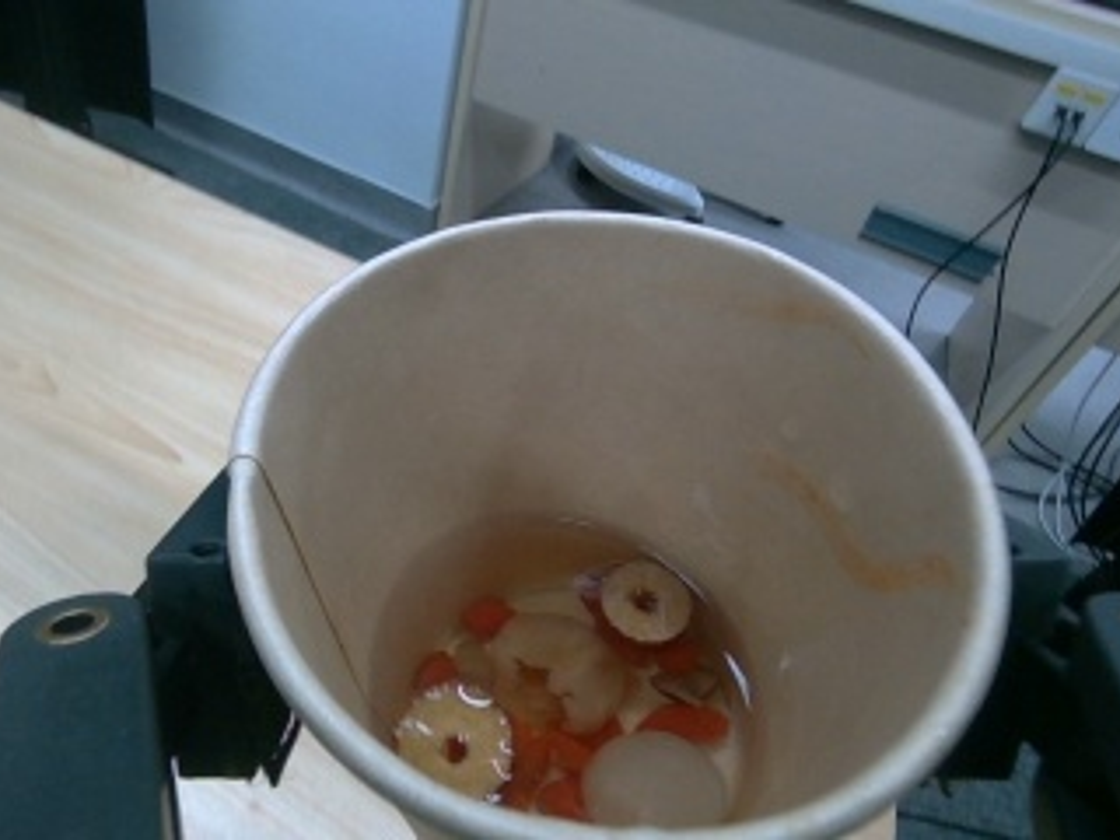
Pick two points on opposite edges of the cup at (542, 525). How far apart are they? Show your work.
Actual size: about 7.1 cm
Edge pixels: (229, 525), (1002, 525)
Size in the image = 1002 - 229 = 773 px
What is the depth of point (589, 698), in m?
0.117
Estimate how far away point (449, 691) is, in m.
0.122
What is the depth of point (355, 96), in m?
1.560
